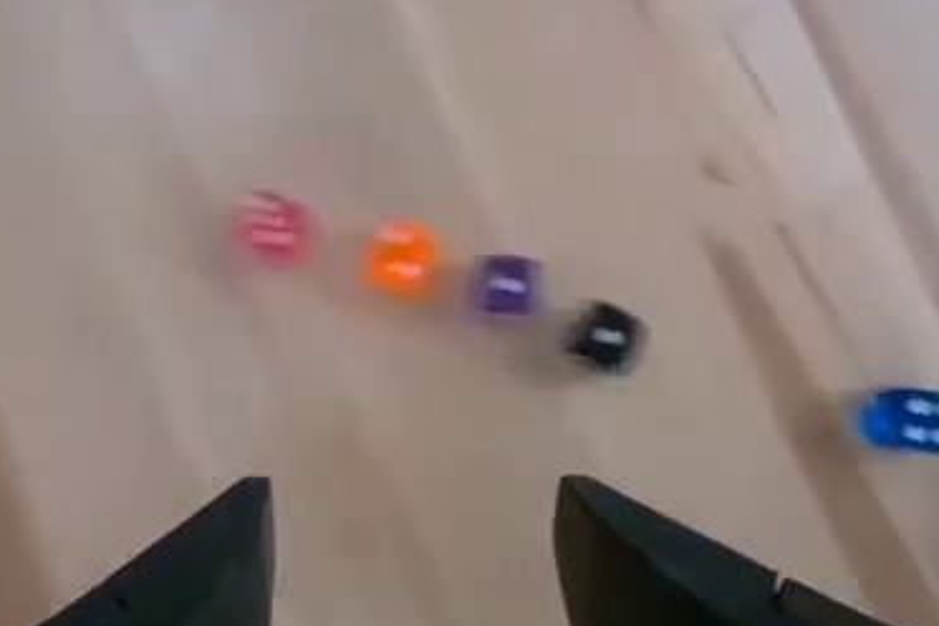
Operator: Figure out whether the black die at <612, 331> lies left or right of the hand.
Robot: Right
Operator: Figure out whether the purple die at <511, 273> lies left or right of the hand.
Robot: Right
Operator: Figure out whether the blue die at <907, 420> lies left or right of the hand.
Robot: Right
Operator: Figure out whether the pink die at <273, 218> lies left or right of the hand.
Robot: Left
Operator: I need the approach-axis distance from the fingertips to the purple die at <511, 273>.
Robot: 9.7 centimetres
Operator: Advance the TCP 20 centimetres along its approach direction: would it remain short of the orange die at <402, 253>? (yes/no)
Robot: No
Operator: Along the direction of approach, how far does the pink die at <273, 218> lie ahead of the tips?
Robot: 11.0 centimetres
Operator: From the gripper's perspective, how far above or below its aim is the purple die at <511, 273>?
Robot: 0.7 centimetres up
